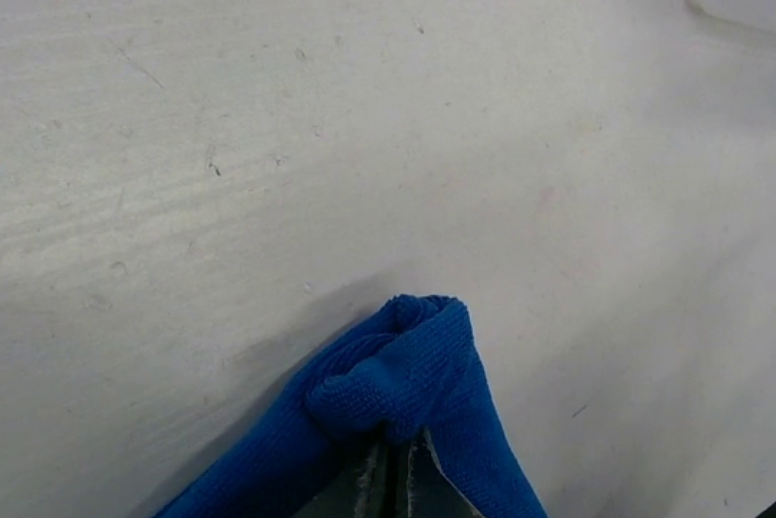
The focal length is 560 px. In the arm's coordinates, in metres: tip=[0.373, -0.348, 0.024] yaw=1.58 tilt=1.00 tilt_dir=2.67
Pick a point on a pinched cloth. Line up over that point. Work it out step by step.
Pinched cloth: pixel (401, 370)
Going straight down, the gripper lands at: (370, 427)
Error right in the picture: about -0.007 m (measured parallel to the ground, though from here the point appears right of the landing spot)
Error up in the picture: about 0.018 m
Picture right, in the arm's axes = (cos(yaw), sin(yaw)) = (cos(1.58), sin(1.58)) = (-0.009, 1.000)
Picture up, in the arm's axes = (-sin(yaw), cos(yaw)) = (-1.000, -0.009)
Move = error right * picture right + error up * picture up = -0.007 * (-0.009, 1.000) + 0.018 * (-1.000, -0.009) = (-0.018, -0.007) m
Goal = tip + move = (0.373, -0.348) + (-0.018, -0.007) = (0.355, -0.355) m
Distance to move = sqrt((-0.018)^2 + (-0.007)^2) = 0.019 m
Lined up already (within 0.02 m)? 0.019 < 0.02, so yes
